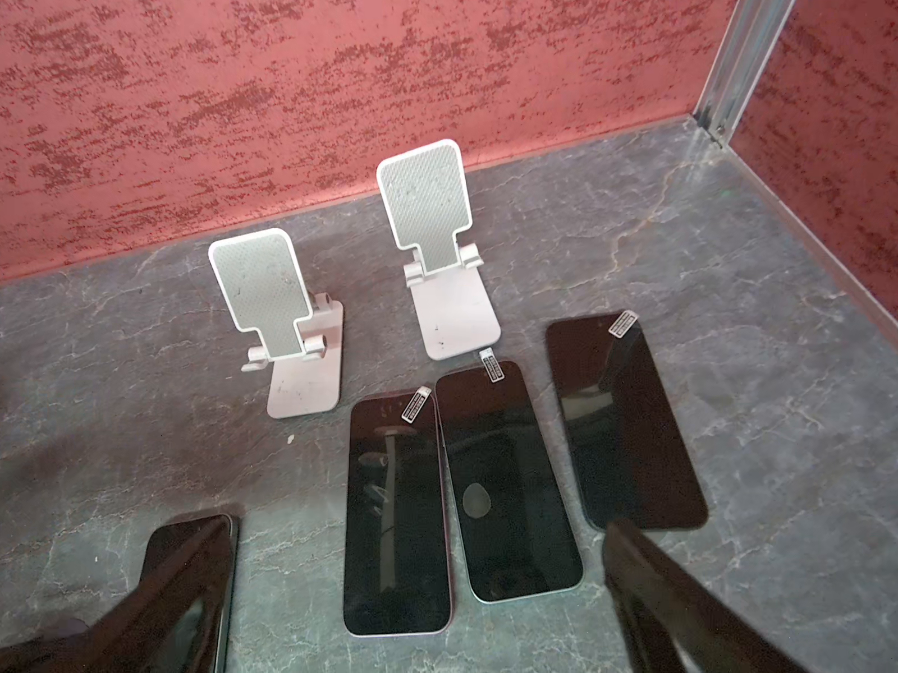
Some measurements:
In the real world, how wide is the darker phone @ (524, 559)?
About 0.069 m.

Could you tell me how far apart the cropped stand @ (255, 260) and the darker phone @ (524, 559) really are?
Estimated: 0.266 m.

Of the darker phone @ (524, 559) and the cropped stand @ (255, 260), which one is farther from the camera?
The cropped stand, by depth.

